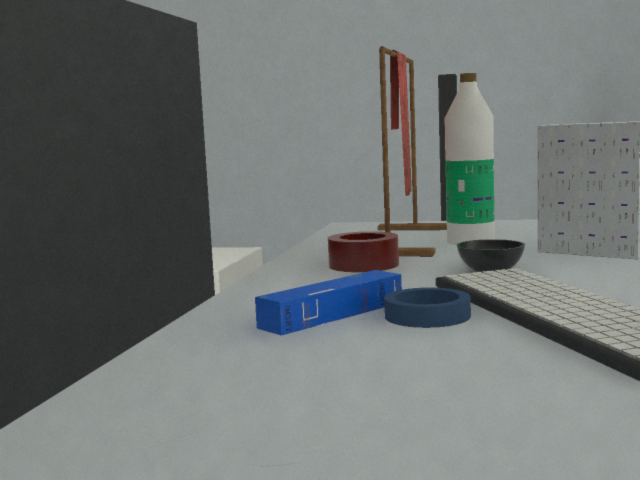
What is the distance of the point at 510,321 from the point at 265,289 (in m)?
0.37

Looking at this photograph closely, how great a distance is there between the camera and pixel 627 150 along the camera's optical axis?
116.7cm

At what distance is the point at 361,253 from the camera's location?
117.5 centimetres

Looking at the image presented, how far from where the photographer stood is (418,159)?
13.345 feet

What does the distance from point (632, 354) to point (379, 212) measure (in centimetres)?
361.1

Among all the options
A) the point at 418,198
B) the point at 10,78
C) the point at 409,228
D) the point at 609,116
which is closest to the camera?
the point at 10,78

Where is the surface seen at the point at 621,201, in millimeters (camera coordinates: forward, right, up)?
(1184, 472, 60)

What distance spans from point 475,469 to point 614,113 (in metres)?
3.25

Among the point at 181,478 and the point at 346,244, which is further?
the point at 346,244

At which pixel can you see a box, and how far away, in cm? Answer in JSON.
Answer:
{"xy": [324, 301], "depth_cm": 87.8}

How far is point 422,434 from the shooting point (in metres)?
0.56

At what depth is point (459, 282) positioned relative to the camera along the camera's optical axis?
3.273 feet

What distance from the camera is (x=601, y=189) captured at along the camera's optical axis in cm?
120.1

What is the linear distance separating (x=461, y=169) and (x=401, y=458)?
914 millimetres

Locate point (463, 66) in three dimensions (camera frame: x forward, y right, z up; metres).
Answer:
(3.833, 0.727, 0.879)

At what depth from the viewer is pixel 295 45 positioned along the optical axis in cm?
445.4

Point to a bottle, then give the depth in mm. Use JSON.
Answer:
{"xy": [469, 165], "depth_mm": 1361}

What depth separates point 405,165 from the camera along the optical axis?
55.37 inches

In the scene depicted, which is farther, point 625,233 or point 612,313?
point 625,233
